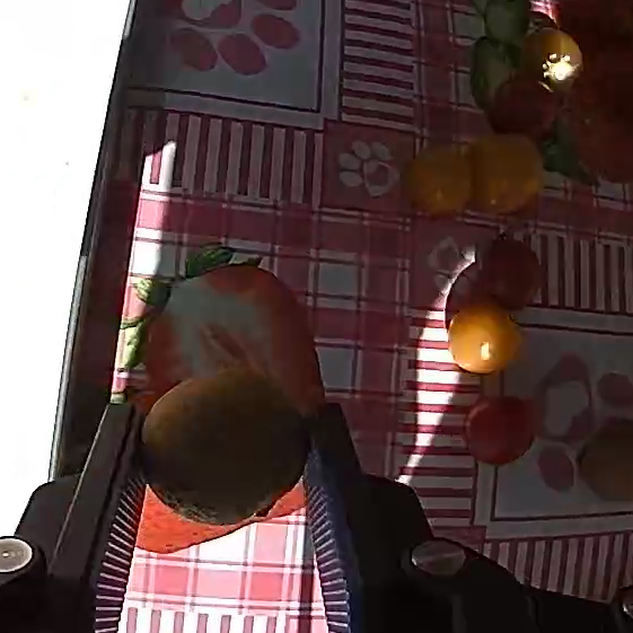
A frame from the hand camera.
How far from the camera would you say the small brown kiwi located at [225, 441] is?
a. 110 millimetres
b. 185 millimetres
a.
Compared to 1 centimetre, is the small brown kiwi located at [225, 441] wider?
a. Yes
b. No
a.
